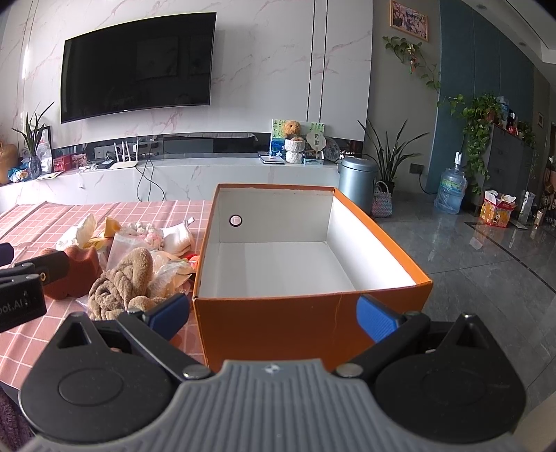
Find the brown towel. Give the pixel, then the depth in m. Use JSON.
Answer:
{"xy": [122, 282], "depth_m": 0.253}

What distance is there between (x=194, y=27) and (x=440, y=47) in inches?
84.08

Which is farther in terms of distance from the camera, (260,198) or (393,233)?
(393,233)

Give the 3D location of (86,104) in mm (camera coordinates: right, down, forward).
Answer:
(-1397, -967, 1386)

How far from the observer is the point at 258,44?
1.498m

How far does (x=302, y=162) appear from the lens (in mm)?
1781

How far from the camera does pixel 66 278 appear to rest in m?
0.284

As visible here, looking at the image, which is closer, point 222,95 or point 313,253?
point 313,253

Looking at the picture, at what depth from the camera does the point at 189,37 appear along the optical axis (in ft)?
4.327

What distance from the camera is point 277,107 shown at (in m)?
1.737

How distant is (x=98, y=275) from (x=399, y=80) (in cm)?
236.3

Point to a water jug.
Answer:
[450, 190]

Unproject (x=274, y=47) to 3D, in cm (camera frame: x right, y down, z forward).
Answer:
(0.3, -134.0, 152.4)

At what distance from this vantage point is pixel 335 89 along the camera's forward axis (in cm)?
172.0

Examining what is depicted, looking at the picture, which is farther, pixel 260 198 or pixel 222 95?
pixel 222 95

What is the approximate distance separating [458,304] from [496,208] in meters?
1.665

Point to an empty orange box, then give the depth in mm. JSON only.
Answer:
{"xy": [302, 313], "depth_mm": 187}

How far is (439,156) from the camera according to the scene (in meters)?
2.074

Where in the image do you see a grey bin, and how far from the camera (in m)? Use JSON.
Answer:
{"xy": [358, 181], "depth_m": 1.583}

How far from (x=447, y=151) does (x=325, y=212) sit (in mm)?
2390

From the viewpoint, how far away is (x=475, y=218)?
80.80 inches
